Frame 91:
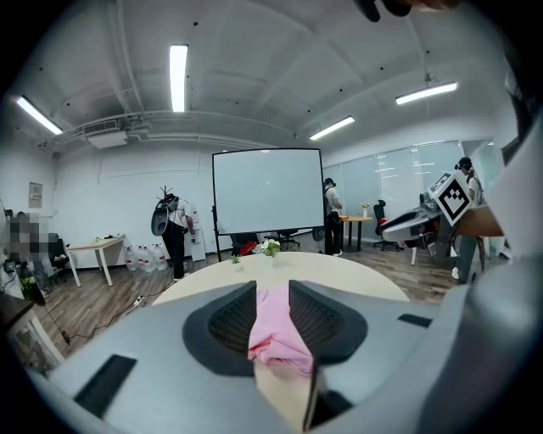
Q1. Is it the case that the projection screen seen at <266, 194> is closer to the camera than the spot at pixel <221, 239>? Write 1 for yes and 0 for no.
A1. 1

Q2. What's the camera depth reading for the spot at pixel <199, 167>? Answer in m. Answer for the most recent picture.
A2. Measured from the camera, the spot at pixel <199, 167> is 2.77 metres away.

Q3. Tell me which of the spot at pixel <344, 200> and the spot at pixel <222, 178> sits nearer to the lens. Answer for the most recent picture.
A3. Between the spot at pixel <222, 178> and the spot at pixel <344, 200>, the nearer to the camera turns out to be the spot at pixel <222, 178>.

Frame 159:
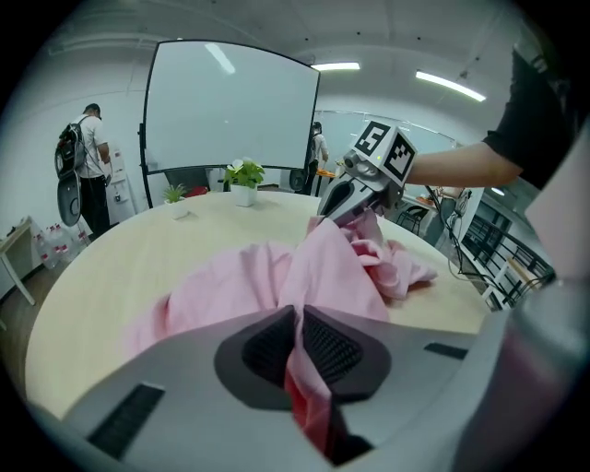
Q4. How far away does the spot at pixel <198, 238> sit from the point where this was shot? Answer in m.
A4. The distance from the camera to the spot at pixel <198, 238> is 0.25 metres.

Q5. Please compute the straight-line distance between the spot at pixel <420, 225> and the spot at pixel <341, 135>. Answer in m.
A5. Straight-line distance, the spot at pixel <420, 225> to the spot at pixel <341, 135>: 2.78 metres.

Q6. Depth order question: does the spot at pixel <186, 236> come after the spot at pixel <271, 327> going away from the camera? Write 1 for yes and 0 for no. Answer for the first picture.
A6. 1

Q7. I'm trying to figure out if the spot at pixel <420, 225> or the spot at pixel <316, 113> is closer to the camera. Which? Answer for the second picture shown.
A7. Of the spot at pixel <420, 225> and the spot at pixel <316, 113>, nearest the camera position is the spot at pixel <420, 225>.

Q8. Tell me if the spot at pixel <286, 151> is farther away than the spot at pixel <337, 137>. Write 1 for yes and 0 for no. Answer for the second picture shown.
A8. 0

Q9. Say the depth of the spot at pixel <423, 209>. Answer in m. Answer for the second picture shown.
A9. The range from the camera to the spot at pixel <423, 209> is 2.10 metres.

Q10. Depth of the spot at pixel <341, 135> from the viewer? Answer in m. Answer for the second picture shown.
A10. The picture puts the spot at pixel <341, 135> at a depth of 2.89 metres.

